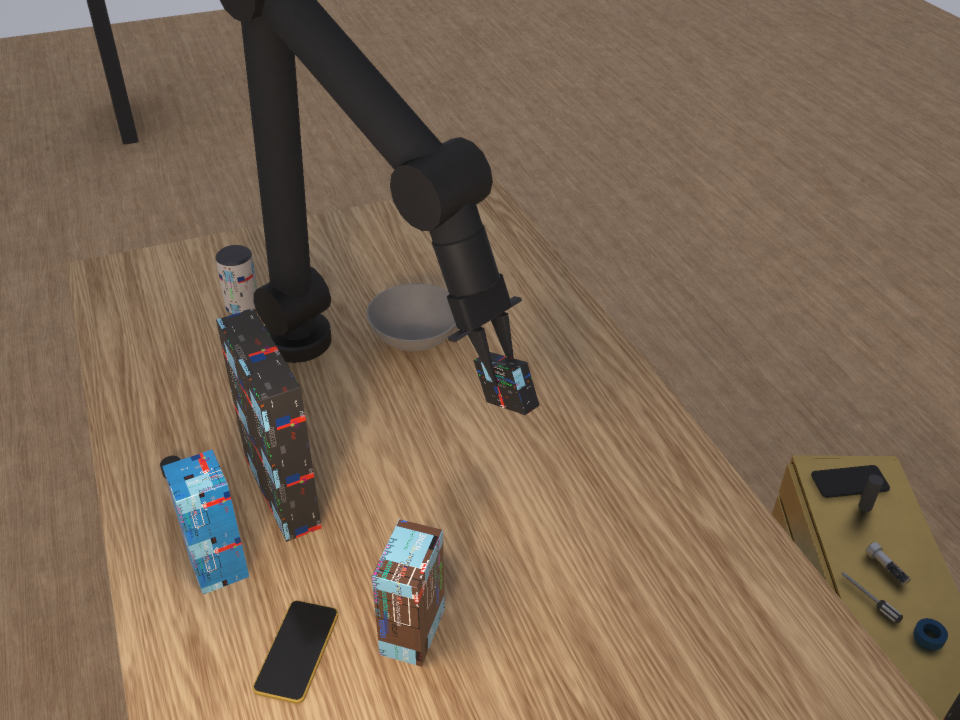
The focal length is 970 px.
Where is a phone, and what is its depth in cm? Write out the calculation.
Position in the image: (296, 652)
Opposite edges: (276, 699), (314, 604)
Size in the image = √((314 − 276)² + (699 − 604)²) = 102 px
Real size ≈ 14.1 cm
Depth = focal length × real size / size in the image = 970 × 14.1 / 102 = 134.1 cm
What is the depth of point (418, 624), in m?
1.21
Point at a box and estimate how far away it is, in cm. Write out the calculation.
Position in the image: (509, 384)
Opposite edges: (498, 354), (516, 411)
Size in the image = √((516 − 498)² + (411 − 354)²) = 60 px
Real size ≈ 8.6 cm
Depth = focal length × real size / size in the image = 970 × 8.6 / 60 = 139.0 cm
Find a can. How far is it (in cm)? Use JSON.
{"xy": [237, 277], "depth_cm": 177.9}
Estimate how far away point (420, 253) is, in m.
2.00
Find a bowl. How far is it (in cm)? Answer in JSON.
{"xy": [411, 316], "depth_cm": 182.8}
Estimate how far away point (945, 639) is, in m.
1.77
